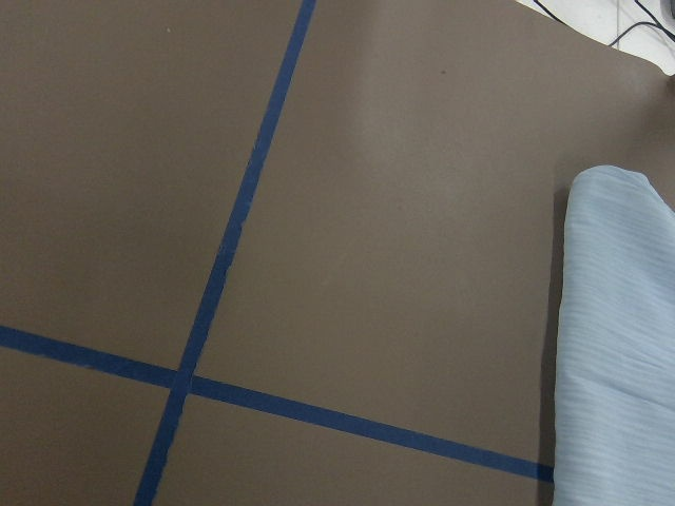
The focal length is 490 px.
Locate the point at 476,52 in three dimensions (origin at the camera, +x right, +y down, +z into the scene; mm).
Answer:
(119, -176, 422)

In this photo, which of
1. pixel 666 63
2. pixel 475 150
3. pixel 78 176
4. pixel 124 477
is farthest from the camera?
pixel 666 63

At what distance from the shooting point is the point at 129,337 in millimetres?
270

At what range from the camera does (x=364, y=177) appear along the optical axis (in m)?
0.348

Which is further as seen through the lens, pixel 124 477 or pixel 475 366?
pixel 475 366

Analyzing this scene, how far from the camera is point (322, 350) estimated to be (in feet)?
0.988

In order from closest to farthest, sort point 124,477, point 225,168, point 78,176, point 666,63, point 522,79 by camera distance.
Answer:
1. point 124,477
2. point 78,176
3. point 225,168
4. point 522,79
5. point 666,63

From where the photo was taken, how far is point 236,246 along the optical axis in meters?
0.305

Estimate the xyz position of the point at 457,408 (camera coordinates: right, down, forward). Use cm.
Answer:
(7.7, 9.8, 31.6)

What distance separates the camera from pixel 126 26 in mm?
325

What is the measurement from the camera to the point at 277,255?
311 millimetres

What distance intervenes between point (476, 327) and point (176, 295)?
198 millimetres

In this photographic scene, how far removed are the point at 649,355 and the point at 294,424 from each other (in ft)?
0.922

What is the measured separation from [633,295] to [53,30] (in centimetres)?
46.0

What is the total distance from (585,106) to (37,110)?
435mm

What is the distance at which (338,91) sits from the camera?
1.195ft

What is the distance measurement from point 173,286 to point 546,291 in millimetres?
265

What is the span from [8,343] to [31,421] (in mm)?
42

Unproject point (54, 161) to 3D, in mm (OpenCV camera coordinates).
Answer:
(-165, -55, 285)

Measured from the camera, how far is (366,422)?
29.6 centimetres

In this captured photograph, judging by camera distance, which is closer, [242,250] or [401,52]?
[242,250]

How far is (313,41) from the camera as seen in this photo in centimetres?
37.1

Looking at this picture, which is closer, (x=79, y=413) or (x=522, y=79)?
(x=79, y=413)
